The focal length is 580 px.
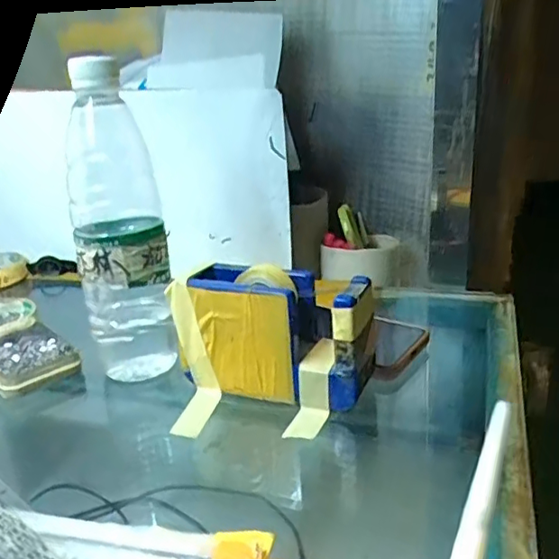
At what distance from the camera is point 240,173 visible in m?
0.581

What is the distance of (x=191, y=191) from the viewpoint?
61.1 centimetres

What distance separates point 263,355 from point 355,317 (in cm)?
7.1

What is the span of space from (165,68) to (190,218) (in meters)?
0.182

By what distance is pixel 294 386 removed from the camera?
38.1 centimetres

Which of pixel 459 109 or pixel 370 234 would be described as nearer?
pixel 459 109

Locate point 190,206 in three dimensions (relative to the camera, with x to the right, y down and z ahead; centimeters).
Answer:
(-9.4, -7.7, 61.6)

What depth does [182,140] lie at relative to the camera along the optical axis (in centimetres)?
59.6

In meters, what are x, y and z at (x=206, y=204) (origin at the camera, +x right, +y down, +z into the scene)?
(-0.076, -0.079, 0.609)

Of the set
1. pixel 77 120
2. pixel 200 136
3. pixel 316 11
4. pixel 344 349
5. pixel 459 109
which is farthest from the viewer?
pixel 316 11

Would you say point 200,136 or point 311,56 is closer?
point 200,136

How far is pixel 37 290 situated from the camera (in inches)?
27.50

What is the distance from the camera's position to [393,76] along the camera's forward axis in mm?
616

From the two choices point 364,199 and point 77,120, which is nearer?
point 77,120

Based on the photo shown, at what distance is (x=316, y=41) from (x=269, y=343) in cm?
44.1

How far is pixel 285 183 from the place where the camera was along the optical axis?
1.841 feet

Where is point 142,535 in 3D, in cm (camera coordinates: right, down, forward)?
(-6.6, 12.4, 28.0)

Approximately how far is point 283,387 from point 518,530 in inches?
6.48

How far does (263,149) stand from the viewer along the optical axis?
0.563 metres

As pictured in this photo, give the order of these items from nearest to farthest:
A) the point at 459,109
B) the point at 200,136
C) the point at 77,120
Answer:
1. the point at 77,120
2. the point at 459,109
3. the point at 200,136

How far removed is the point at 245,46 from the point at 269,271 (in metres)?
0.323

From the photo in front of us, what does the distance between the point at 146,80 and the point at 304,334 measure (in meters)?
0.417

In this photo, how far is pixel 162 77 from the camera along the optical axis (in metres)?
0.641
